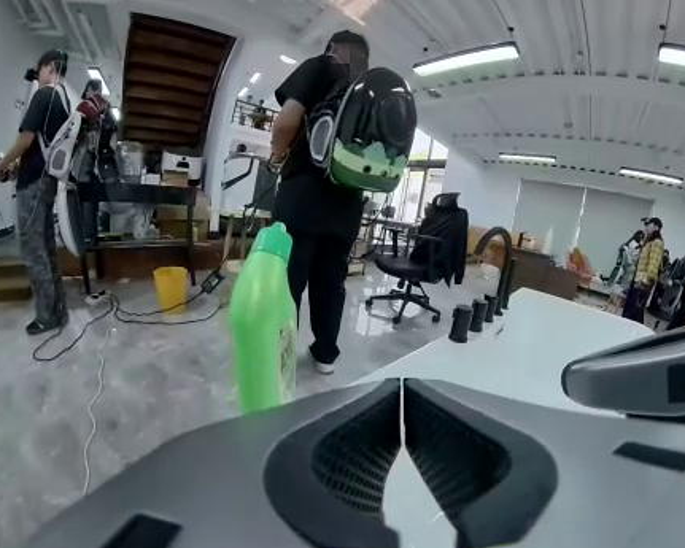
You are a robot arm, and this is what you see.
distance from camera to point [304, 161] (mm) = 912
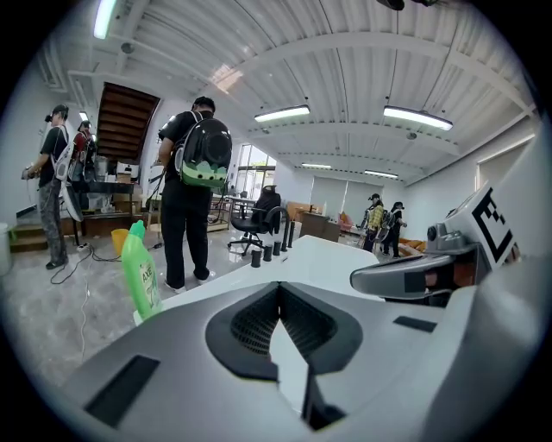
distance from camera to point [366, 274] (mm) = 108
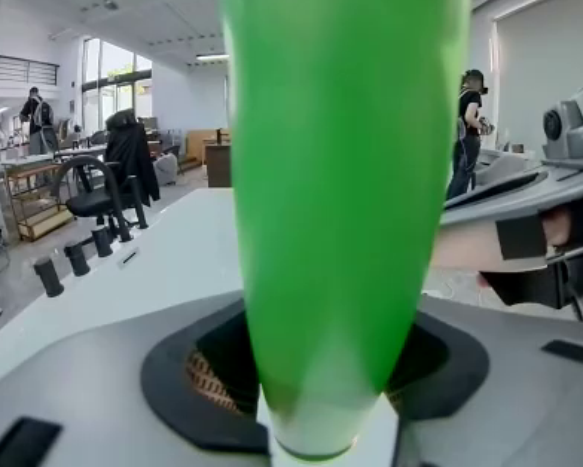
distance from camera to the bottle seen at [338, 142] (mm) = 40
